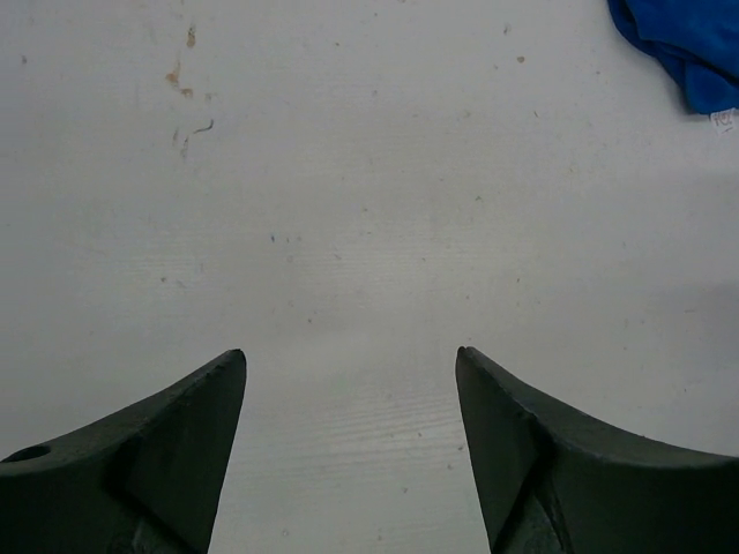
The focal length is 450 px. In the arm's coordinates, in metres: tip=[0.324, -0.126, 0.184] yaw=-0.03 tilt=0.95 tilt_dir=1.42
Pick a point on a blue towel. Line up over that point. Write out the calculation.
Blue towel: pixel (691, 35)
Spot straight below the gripper: (321, 339)
Error right in the picture: about 0.288 m
Error up in the picture: about 0.242 m
Picture right, in the arm's axes = (cos(yaw), sin(yaw)) = (cos(-0.03), sin(-0.03)) = (1.000, -0.030)
Picture up, in the arm's axes = (-sin(yaw), cos(yaw)) = (0.030, 1.000)
Move = error right * picture right + error up * picture up = 0.288 * (1.000, -0.030) + 0.242 * (0.030, 1.000) = (0.295, 0.233) m
New position = tip + move = (0.324, -0.126) + (0.295, 0.233) = (0.619, 0.107) m
Length of the move = sqrt(0.295^2 + 0.233^2) = 0.376 m
Lined up to begin with (within 0.02 m)? 0.376 >= 0.02, so no
